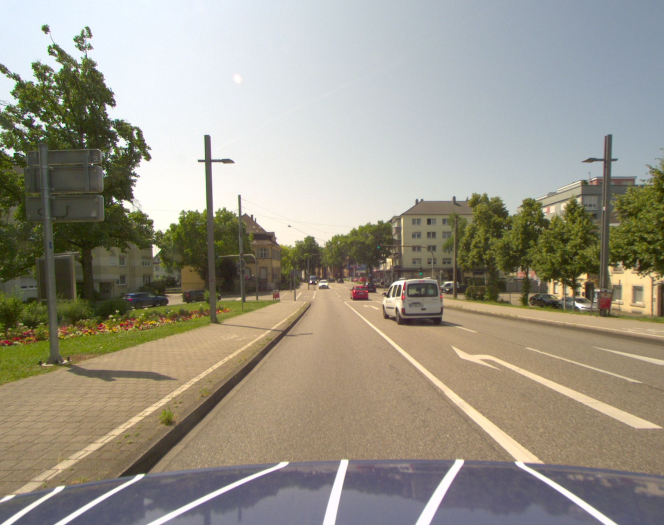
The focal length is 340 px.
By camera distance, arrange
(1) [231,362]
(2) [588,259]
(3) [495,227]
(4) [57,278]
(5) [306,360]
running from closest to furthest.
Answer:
(1) [231,362]
(5) [306,360]
(4) [57,278]
(2) [588,259]
(3) [495,227]

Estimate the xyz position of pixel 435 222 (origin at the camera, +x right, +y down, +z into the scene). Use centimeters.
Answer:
(2263, -846, 7371)

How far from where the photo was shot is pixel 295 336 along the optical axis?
39.0 feet

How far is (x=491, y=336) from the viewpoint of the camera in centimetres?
1033

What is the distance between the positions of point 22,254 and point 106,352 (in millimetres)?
17512

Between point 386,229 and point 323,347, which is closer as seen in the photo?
point 323,347

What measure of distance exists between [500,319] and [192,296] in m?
34.2

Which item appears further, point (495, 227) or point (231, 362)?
point (495, 227)

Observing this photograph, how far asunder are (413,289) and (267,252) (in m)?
56.6

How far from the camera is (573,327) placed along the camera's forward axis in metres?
11.6

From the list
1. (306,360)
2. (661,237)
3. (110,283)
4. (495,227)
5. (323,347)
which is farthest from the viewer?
(110,283)

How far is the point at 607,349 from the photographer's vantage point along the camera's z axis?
8.17m

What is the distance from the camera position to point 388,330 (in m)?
12.2

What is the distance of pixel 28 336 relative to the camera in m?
11.3

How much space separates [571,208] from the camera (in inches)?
842

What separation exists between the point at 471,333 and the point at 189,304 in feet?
105

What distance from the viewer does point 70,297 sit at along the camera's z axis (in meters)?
14.8

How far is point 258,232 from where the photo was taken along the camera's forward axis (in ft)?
223

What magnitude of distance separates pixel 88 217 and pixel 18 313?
22.5ft

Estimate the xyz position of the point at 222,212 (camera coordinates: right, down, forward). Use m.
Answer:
(-17.23, -7.70, 55.41)

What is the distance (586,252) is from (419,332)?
11636 mm

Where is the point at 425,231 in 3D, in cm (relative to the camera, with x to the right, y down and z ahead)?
(2026, -653, 7304)
